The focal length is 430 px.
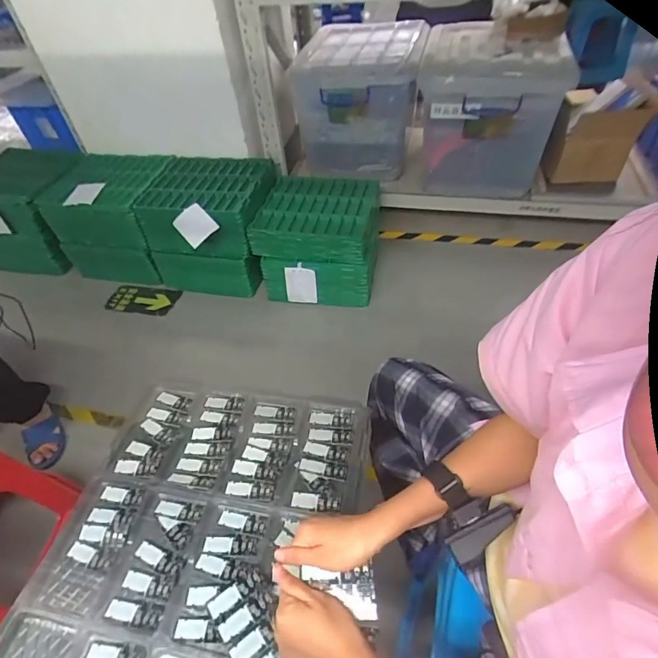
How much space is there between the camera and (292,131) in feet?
6.658

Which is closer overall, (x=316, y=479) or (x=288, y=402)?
(x=316, y=479)

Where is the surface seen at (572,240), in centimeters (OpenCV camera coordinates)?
(92.6, -33.8, 164.2)

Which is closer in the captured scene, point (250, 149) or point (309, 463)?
point (309, 463)

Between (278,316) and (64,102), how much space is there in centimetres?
124.7

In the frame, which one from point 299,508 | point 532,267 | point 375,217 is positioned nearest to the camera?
point 299,508

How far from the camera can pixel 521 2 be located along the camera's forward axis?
60.89 inches

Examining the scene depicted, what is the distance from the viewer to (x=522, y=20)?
1550 millimetres

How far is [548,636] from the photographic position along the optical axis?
0.850 ft

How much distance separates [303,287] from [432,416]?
3.098 ft

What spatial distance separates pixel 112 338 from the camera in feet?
5.299

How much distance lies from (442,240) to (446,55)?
65.4 cm

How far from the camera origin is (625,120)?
149.6 centimetres

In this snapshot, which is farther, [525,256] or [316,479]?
[525,256]

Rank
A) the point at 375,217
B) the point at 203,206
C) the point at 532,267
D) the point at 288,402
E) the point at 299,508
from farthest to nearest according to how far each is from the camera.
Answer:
the point at 375,217, the point at 532,267, the point at 203,206, the point at 288,402, the point at 299,508

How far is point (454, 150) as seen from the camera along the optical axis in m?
1.496

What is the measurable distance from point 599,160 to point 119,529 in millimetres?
1781

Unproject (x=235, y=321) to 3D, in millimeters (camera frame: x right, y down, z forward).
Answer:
(-353, -28, 1624)

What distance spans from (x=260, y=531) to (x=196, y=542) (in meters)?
0.087

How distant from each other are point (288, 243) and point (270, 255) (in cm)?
9.5

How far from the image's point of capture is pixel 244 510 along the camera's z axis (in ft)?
2.006

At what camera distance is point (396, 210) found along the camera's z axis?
1.747 m

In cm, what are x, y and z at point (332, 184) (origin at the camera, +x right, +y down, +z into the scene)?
(1.2, -53.9, 161.1)
